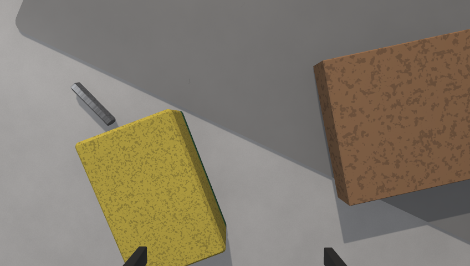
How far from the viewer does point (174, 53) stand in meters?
0.182

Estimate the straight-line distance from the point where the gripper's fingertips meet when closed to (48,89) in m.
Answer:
0.190

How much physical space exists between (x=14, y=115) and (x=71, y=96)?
0.048m

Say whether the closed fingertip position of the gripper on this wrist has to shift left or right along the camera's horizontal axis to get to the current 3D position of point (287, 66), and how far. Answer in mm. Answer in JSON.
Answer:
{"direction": "right", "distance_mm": 42}

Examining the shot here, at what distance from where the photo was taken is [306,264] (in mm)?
198

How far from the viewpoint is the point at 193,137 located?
18.9 centimetres

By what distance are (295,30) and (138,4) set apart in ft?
0.413

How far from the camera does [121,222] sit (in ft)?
0.503

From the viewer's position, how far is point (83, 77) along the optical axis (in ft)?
0.601

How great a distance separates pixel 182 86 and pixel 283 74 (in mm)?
83

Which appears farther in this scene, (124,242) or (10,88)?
(10,88)

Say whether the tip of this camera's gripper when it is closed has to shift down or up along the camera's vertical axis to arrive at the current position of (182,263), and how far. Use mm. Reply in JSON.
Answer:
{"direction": "down", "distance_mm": 19}

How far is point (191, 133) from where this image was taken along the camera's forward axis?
0.618 ft

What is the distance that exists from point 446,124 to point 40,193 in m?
0.323

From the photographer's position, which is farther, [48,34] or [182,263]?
[48,34]

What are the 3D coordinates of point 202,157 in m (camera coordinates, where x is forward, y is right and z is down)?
(0.190, -0.027, 0.021)

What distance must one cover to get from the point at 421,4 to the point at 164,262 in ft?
0.911

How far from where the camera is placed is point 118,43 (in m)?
0.181

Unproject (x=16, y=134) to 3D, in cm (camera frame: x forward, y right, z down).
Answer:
(18.5, -17.6, 0.1)

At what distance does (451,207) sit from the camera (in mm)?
197

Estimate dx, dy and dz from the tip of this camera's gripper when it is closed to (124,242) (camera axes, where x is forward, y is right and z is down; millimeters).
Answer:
(24, -75, 4)

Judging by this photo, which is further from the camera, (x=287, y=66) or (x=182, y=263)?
(x=287, y=66)

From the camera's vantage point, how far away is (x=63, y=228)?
19.1 cm

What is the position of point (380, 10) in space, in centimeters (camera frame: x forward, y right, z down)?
(18.4, 11.7, -9.9)

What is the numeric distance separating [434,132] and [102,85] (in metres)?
0.258
